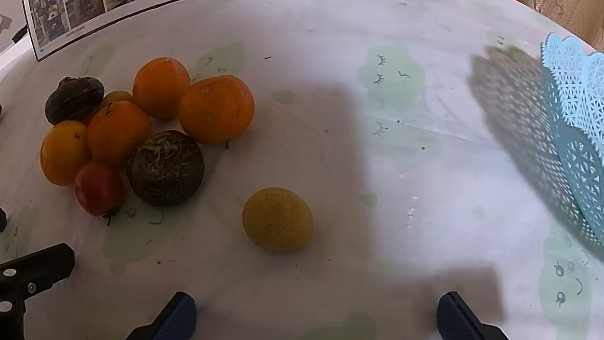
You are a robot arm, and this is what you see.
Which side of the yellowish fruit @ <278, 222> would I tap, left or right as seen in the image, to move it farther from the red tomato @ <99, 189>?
left

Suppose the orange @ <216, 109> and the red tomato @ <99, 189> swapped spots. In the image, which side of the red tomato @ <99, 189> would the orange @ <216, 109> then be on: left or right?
left

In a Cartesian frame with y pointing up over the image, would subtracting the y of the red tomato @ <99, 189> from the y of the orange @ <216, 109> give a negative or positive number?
positive

